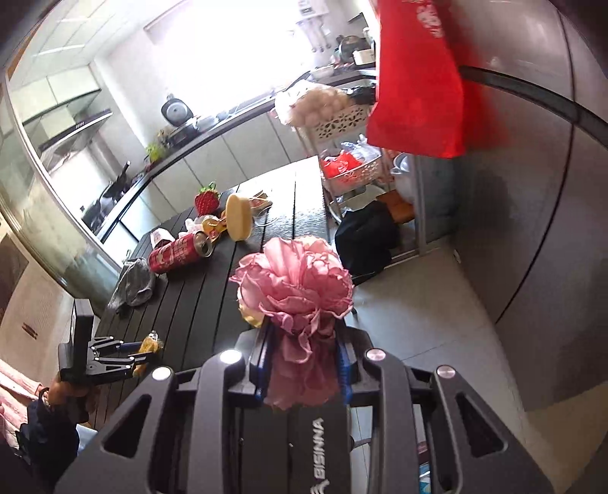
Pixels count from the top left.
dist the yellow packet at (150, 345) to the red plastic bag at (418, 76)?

848 millimeters

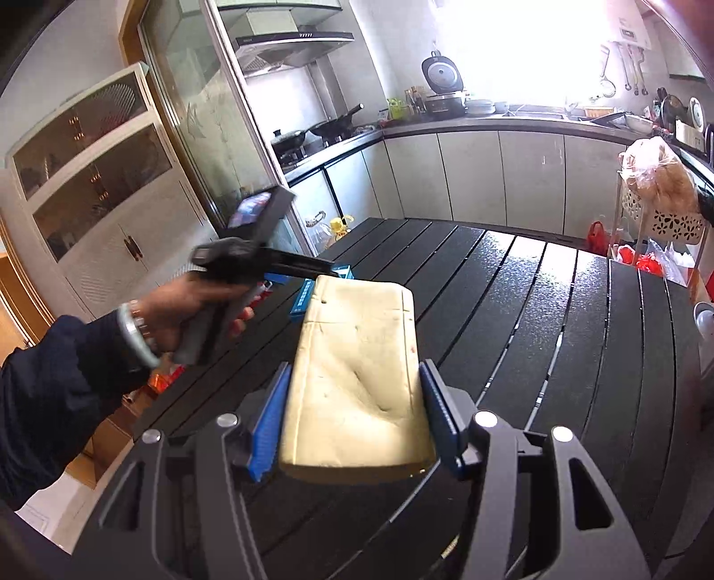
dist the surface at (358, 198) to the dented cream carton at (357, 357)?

1641 millimeters

